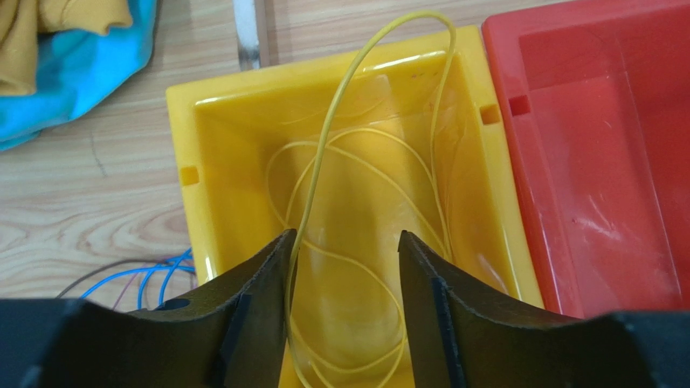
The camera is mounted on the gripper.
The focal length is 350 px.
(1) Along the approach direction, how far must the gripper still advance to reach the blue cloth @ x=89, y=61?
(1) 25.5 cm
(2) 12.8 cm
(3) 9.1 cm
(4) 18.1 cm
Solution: 3
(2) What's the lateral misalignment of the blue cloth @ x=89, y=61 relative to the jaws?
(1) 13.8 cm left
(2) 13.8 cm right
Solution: 1
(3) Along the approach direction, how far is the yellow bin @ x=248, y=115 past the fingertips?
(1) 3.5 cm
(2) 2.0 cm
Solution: 1
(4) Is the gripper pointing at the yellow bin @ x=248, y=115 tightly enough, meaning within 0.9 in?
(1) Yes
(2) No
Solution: 2
